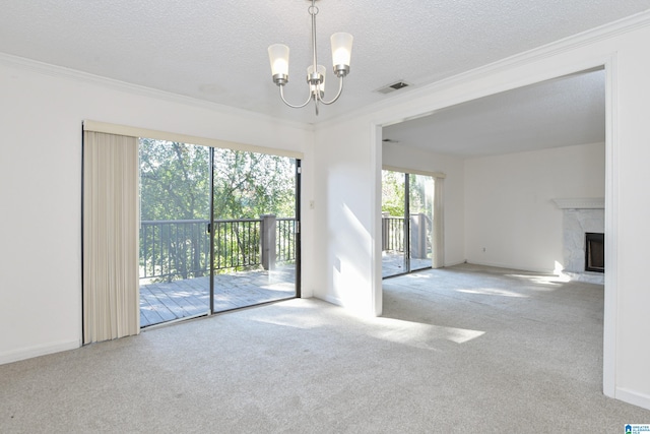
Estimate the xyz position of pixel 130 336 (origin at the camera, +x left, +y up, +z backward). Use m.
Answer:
(1.85, -1.14, -3.13)

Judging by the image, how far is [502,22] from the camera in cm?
210

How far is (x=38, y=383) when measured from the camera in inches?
90.4

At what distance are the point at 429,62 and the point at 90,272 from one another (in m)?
3.43

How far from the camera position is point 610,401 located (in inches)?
80.8

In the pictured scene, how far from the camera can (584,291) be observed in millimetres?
4844

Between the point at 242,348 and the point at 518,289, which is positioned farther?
the point at 518,289

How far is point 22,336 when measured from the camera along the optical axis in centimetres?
266

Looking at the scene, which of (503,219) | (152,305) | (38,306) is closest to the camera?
(38,306)

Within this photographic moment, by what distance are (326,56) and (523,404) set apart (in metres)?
2.73

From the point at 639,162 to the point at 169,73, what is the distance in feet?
11.5

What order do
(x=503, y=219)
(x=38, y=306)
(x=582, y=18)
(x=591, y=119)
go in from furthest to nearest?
(x=503, y=219), (x=591, y=119), (x=38, y=306), (x=582, y=18)

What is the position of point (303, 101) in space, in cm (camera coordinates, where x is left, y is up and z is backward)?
(24, 126, -357)

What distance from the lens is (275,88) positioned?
3.19 m

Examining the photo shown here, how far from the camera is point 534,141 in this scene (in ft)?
18.4

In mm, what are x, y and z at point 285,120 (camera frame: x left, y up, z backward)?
(502, 1238, -4227)

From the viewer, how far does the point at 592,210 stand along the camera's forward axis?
18.9ft

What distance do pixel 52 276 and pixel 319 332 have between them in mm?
2379

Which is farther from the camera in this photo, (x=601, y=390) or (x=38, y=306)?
(x=38, y=306)

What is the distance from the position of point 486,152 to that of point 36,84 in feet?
22.6

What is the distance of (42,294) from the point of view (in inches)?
108

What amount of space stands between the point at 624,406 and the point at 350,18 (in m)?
2.90

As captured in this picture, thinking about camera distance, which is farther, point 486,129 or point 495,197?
point 495,197
